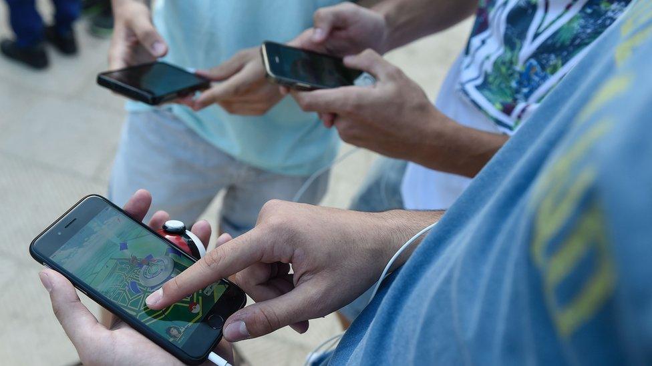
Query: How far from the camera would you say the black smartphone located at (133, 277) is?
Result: 44.2 cm.
